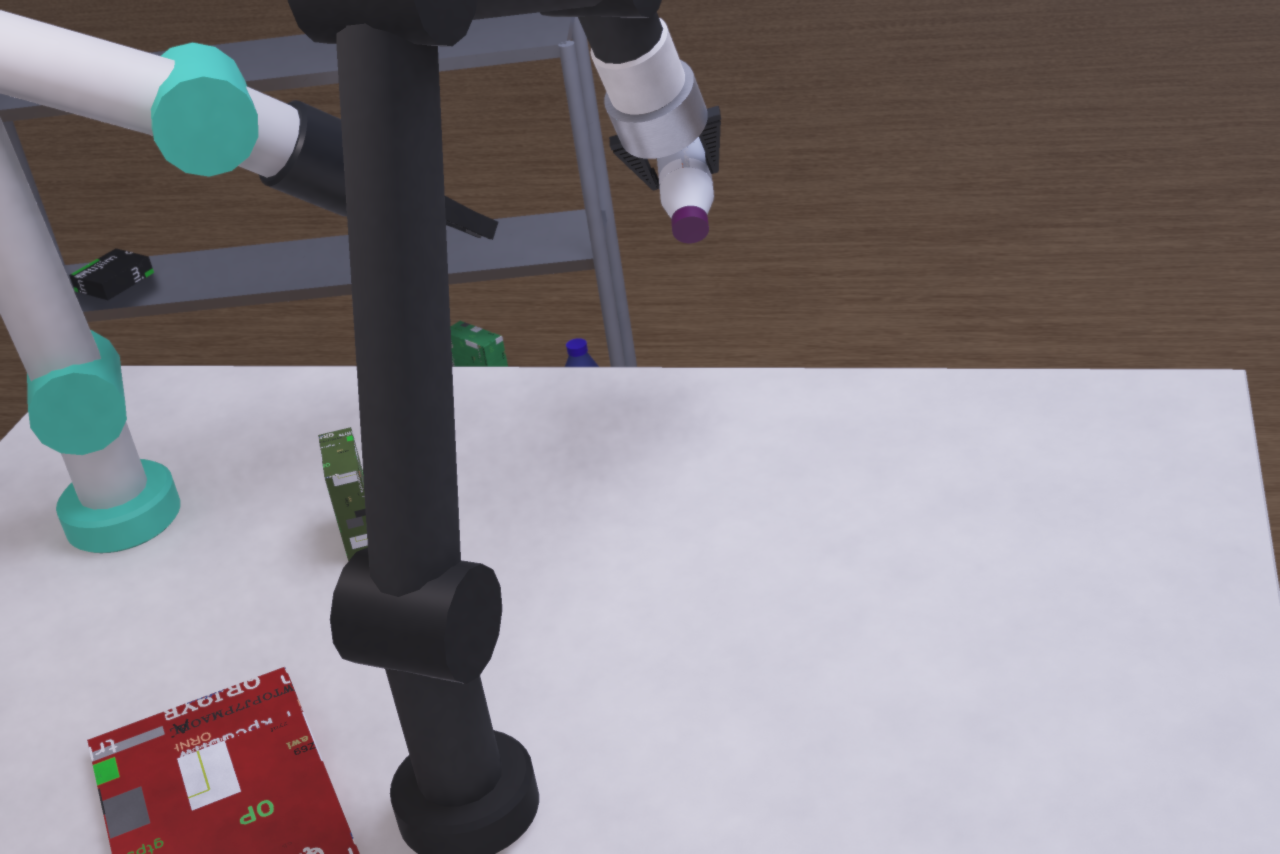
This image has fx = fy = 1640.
Edge to edge, the bottle spans 0.04 meters.
The distance between the lens and the box is 1.35 meters.
Along the camera's viewing axis, the bottle is 1.33 meters out.
